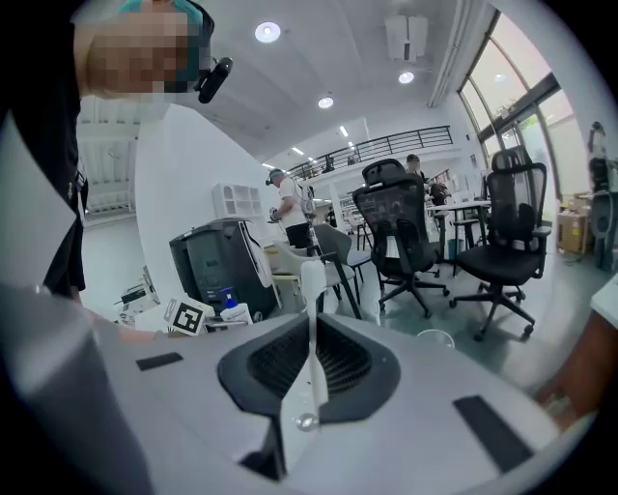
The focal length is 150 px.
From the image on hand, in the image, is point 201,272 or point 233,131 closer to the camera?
point 201,272

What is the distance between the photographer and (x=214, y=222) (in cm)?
110.5

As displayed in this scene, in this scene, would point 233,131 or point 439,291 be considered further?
point 233,131

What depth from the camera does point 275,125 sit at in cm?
502.5

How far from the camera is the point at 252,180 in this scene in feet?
10.52

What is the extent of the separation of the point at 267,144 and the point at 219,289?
690.4 cm

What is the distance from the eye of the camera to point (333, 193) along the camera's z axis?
5760 mm

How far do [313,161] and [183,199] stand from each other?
5649 millimetres

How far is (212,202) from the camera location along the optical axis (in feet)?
7.42

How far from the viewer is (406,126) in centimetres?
397.7

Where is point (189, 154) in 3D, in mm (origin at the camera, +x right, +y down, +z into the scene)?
(-2155, -1554, 1840)

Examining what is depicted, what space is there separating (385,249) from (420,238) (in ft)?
0.83

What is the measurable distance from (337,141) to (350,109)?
4.925ft

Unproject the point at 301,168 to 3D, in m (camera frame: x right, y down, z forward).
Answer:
(-0.550, -3.530, 6.429)

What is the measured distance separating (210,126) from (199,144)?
65.4cm

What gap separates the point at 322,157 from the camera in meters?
5.87

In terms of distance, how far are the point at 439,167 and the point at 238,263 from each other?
663.9cm

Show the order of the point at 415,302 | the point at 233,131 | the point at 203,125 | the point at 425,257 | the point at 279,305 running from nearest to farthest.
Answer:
the point at 425,257 < the point at 415,302 < the point at 279,305 < the point at 203,125 < the point at 233,131

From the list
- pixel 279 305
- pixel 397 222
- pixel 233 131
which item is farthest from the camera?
pixel 233 131

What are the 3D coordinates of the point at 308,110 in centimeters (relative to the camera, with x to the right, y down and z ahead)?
(-19.1, -515.5, 449.8)

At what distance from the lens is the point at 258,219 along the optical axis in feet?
9.93

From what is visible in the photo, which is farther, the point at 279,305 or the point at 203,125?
the point at 203,125

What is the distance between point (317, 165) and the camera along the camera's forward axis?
6.12m
